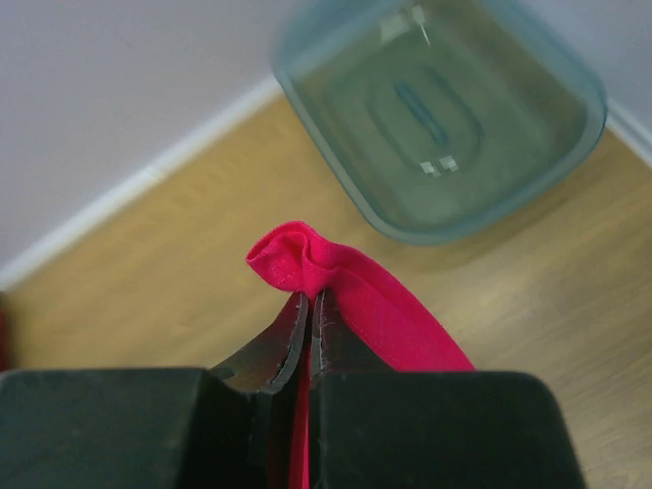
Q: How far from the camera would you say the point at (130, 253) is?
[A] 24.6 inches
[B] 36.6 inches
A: A
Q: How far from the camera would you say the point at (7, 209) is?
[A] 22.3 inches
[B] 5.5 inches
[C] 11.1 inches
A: A
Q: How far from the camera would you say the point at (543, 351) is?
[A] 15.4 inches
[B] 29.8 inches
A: A
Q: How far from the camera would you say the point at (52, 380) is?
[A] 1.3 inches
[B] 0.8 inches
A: A
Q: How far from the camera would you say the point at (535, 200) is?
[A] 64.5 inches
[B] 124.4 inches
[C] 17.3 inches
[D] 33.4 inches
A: C
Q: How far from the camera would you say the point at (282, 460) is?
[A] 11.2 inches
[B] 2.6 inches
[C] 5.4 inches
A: B
